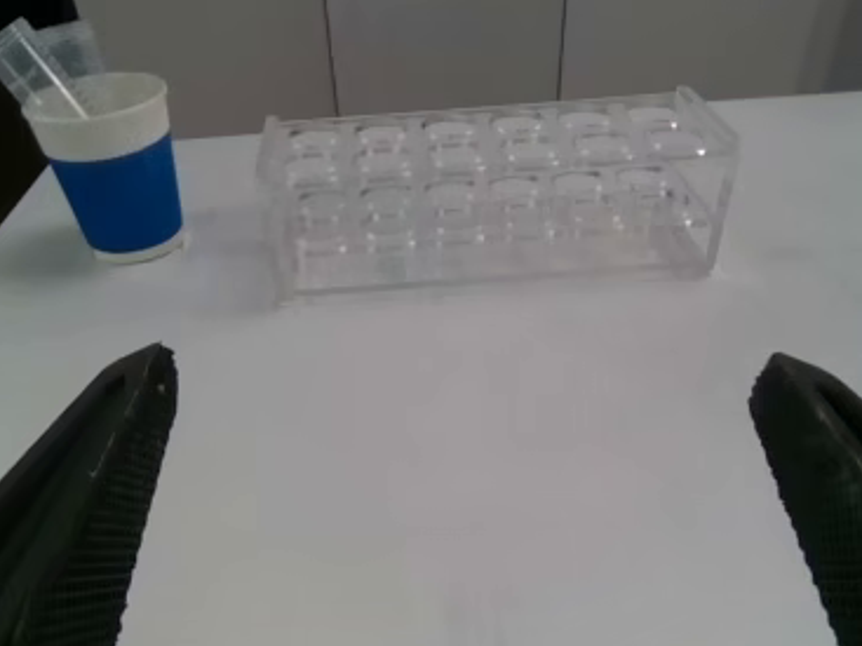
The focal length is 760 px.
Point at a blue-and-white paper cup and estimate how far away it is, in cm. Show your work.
Position in the image: (106, 149)
Endpoints: (92, 75), (115, 261)
Apparent size = √((115 - 92)² + (261 - 75)²) = 187 px
Real size ≈ 10.7 cm
Distance from the camera = focal length · real size / apparent size = 760 · 10.7 / 187 = 43.5 cm
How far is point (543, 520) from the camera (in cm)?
28.8
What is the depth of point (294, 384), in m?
0.362
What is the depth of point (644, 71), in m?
1.229
